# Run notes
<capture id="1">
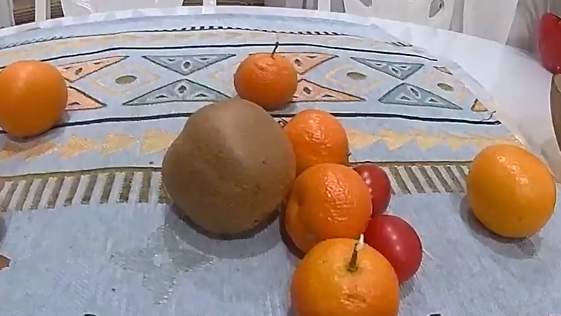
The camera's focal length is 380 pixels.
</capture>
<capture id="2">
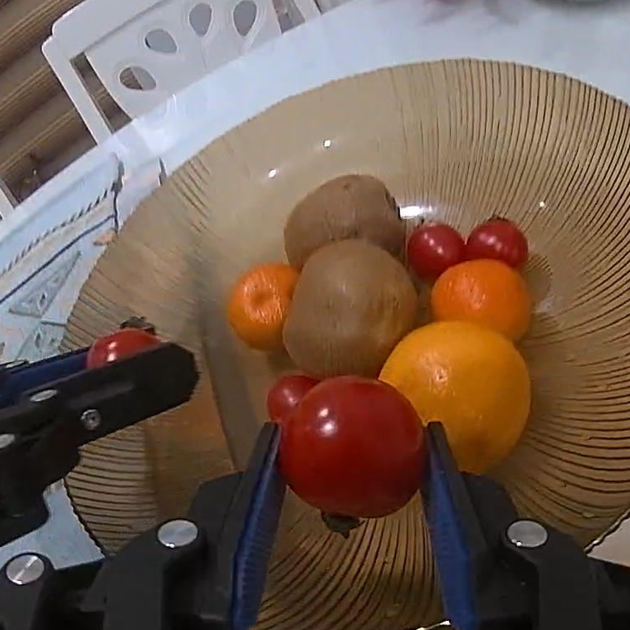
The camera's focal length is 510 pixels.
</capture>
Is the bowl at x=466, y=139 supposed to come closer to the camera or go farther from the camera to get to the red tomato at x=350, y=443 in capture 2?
Closer

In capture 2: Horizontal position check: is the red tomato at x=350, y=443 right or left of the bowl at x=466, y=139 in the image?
Left

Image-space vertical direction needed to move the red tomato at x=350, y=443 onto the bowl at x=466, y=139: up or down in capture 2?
Up

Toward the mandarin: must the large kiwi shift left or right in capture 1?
Right

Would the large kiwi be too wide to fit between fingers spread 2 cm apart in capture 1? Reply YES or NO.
YES

